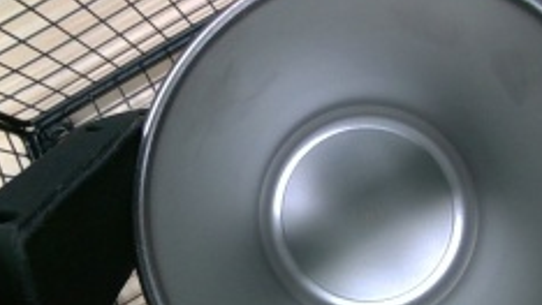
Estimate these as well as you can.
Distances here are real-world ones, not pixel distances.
Now find how far the spot at (137, 75) is from the spot at (156, 86). Round it. Say it as you would aloud.

one centimetre

Distance of the spot at (91, 98) relative to the spot at (19, 49)? Round it. Say it as you would aloud.

five centimetres

Judging from the image, how far is the spot at (121, 93) from the spot at (177, 45)? Round it. Say it as you would aloud.

three centimetres

From the camera, how far is the spot at (121, 93)? Round it. Say it as you would aloud.

twenty-three centimetres

How far off is the spot at (156, 86) from whoever took this picture? Round it. Say it as you would aloud.

twenty-three centimetres

Camera distance of the spot at (137, 75)? Round it. Say it as you would aloud.

twenty-three centimetres

Could you estimate how far the spot at (156, 47) is from the camera? Round it. Say it as you would aloud.

twenty-three centimetres

Camera distance of the spot at (91, 98)? Round it. Say it as you would aloud.

twenty-three centimetres

